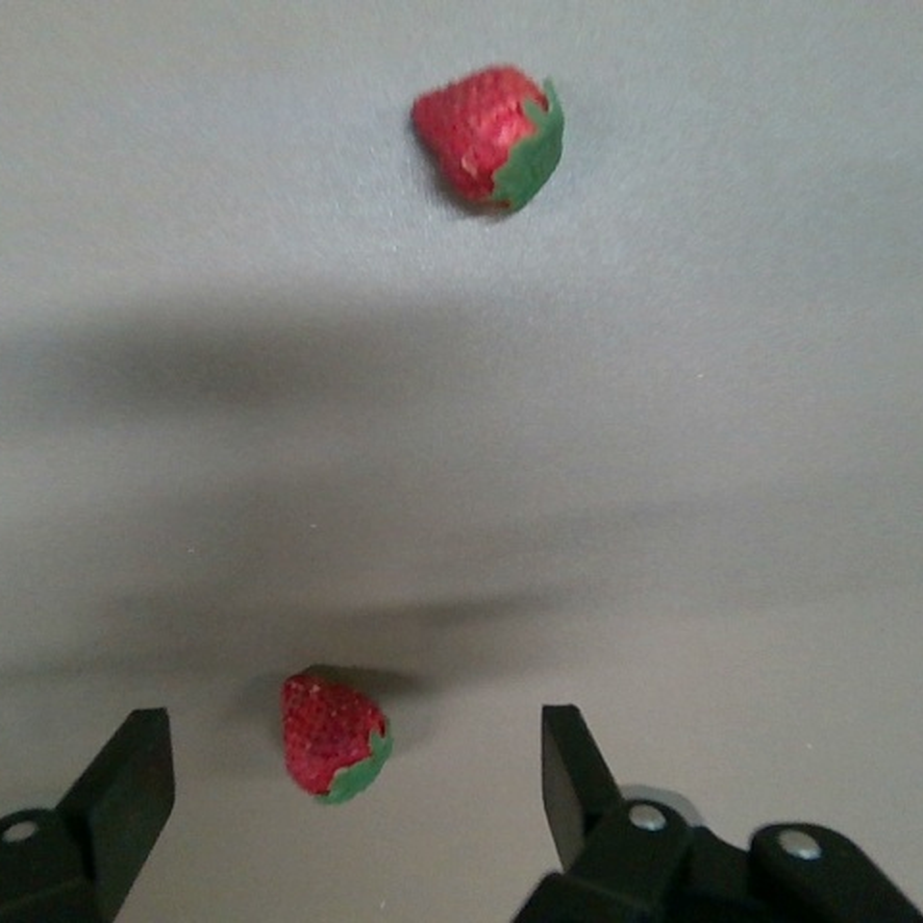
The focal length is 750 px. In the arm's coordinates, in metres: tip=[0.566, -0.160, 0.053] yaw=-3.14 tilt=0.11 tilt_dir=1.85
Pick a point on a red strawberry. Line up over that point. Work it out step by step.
Red strawberry: at (493, 129)
Going straight down, the gripper lands at: (362, 620)
Error right in the image ≈ 0.033 m
Error up in the image ≈ 0.132 m
Image right, in the arm's axes = (cos(yaw), sin(yaw)) = (cos(-3.14), sin(-3.14)) = (-1.000, -0.002)
Image up, in the arm's axes = (-sin(yaw), cos(yaw)) = (0.002, -1.000)
Move = error right * image right + error up * image up = 0.033 * (-1.000, -0.002) + 0.132 * (0.002, -1.000) = (-0.033, -0.132) m
Goal = tip + move = (0.566, -0.160) + (-0.033, -0.132) = (0.533, -0.292) m
Length of the move = sqrt((-0.033)^2 + (-0.132)^2) = 0.136 m
Lined up before the move (within 0.02 m)? 0.136 >= 0.02, so no
